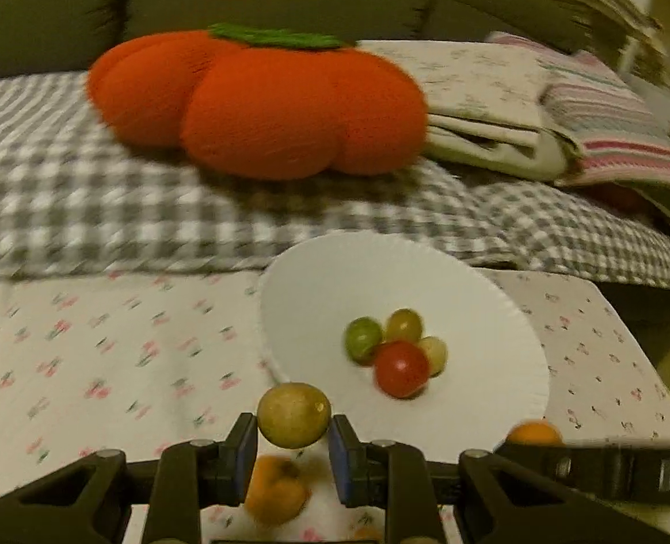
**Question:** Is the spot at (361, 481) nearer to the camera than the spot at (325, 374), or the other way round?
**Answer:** spot at (361, 481)

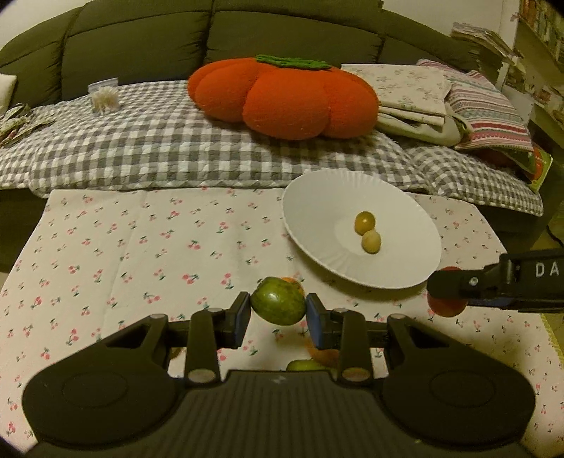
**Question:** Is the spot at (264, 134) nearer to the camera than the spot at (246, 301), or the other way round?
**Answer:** spot at (246, 301)

